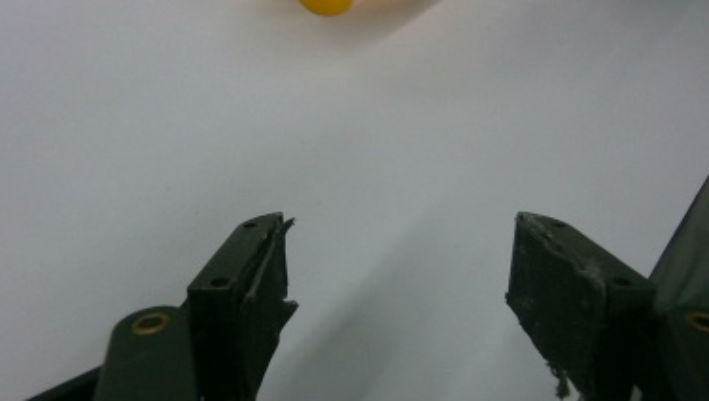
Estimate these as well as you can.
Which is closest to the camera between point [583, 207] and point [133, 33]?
In this photo, of point [583, 207] and point [133, 33], the one closer to the camera is point [583, 207].

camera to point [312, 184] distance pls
As far as I can tell, point [312, 184] is 16.9 centimetres from the camera.

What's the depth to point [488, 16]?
In camera coordinates, point [488, 16] has a depth of 23.9 centimetres.

